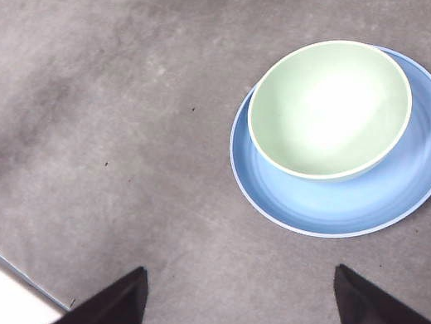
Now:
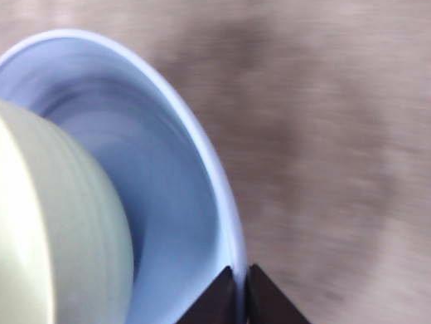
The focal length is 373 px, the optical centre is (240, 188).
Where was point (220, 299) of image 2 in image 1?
on the gripper
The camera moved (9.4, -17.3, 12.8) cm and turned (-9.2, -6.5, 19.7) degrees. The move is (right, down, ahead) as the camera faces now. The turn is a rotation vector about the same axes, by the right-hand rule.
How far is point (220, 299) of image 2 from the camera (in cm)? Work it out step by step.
Match in image 1: it moves with the camera, so can't triangulate
Estimated depth: about 9.7 cm
